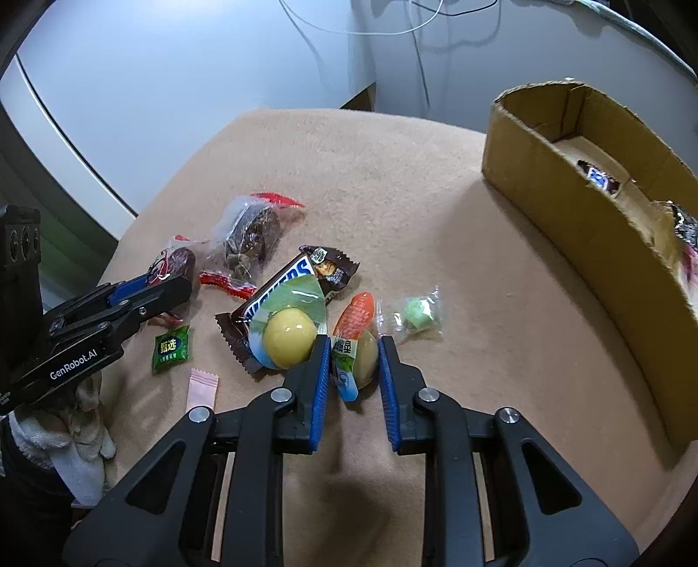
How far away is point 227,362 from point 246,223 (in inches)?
3.42

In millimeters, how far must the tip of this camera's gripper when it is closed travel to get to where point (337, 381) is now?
25

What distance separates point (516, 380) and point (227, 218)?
0.200m

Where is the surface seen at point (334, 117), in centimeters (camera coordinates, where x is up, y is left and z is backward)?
(16.4, 1.7, -24.6)

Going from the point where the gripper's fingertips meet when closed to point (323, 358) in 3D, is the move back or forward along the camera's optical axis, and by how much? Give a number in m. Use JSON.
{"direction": "back", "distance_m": 0.029}

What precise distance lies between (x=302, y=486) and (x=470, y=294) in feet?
0.434

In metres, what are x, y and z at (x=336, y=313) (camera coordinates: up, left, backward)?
(-0.021, 0.008, -0.143)

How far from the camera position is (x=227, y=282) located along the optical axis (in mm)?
160

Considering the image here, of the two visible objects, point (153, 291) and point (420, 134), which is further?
point (420, 134)

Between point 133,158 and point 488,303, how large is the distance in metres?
0.393

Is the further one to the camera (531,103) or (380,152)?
(380,152)

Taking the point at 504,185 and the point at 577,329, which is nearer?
the point at 577,329

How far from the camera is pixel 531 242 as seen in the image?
13.8 cm

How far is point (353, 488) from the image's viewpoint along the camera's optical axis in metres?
0.097

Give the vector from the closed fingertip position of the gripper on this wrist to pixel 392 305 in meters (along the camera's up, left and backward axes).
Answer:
(0.020, -0.021, -0.010)

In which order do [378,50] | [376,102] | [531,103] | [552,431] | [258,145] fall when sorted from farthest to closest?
[376,102]
[378,50]
[258,145]
[531,103]
[552,431]

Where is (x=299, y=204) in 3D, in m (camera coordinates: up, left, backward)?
(0.050, 0.037, -0.184)

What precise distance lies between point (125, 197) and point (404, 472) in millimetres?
393

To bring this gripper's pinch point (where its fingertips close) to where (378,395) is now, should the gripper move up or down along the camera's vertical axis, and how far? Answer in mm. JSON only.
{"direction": "down", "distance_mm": 21}

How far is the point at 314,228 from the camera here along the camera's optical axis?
0.176 m

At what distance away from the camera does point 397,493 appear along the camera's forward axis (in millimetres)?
92

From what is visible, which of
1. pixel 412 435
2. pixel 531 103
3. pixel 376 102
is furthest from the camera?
pixel 376 102

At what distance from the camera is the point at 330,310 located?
14.5cm

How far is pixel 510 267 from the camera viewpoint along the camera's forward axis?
13.4cm

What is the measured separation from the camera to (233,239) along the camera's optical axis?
15.7 cm

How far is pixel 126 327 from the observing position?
0.109 meters
